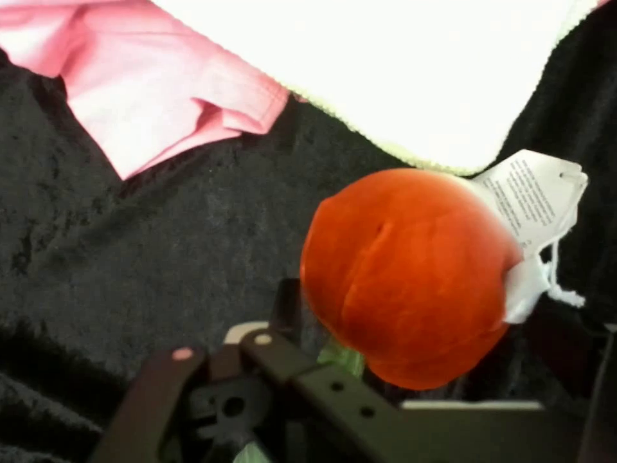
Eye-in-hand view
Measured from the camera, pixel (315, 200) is 216 millimeters away.
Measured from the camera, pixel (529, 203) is 176 millimeters away.
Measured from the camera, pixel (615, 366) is 98 millimeters away.
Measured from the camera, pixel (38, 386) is 267 millimeters away.
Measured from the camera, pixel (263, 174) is 222 millimeters away.
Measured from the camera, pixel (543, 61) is 143 millimeters away.
